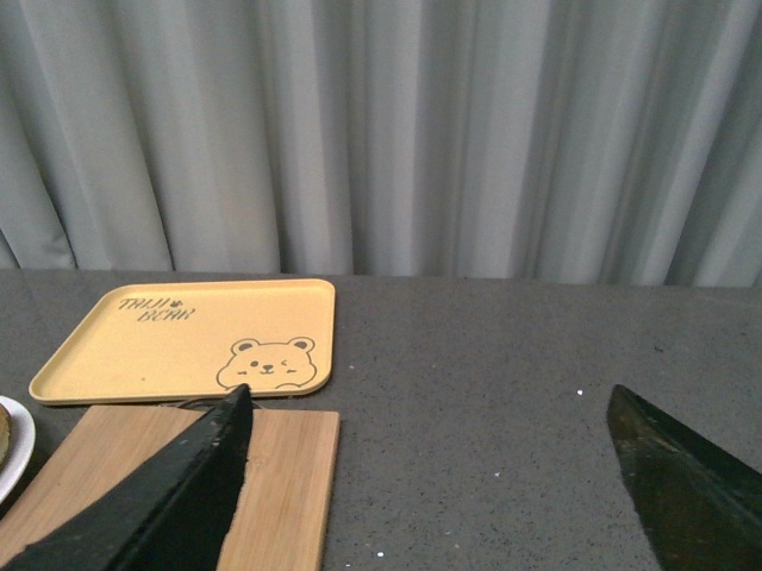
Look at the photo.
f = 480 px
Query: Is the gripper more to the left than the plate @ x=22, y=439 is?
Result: Nope
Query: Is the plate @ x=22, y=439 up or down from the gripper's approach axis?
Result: Down
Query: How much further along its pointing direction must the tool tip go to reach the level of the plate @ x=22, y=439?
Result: Approximately 20.8 cm
